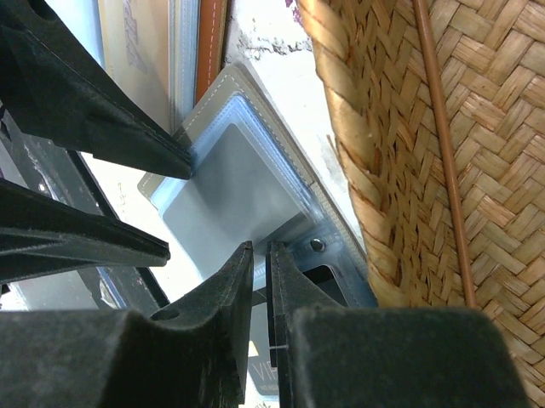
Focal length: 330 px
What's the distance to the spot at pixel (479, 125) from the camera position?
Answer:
9.4 centimeters
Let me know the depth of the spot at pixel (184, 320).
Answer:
6.7 centimeters
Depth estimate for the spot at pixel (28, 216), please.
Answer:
9.5 centimeters
